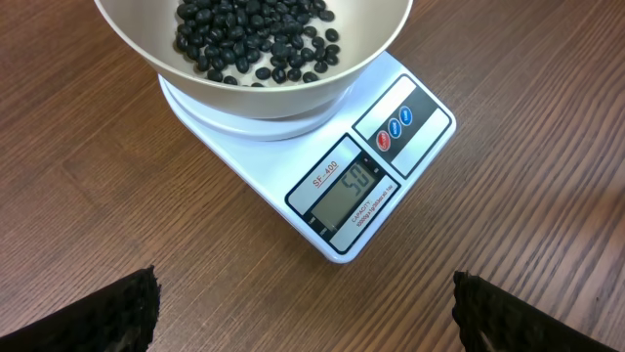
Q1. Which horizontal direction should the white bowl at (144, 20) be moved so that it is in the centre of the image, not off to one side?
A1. right

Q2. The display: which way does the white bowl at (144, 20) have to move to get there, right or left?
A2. right

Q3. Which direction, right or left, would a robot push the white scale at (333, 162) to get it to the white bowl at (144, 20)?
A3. left

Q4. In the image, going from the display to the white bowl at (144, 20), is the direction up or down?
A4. up

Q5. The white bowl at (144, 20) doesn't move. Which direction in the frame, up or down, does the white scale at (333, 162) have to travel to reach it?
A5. up

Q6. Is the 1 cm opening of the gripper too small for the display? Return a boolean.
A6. true

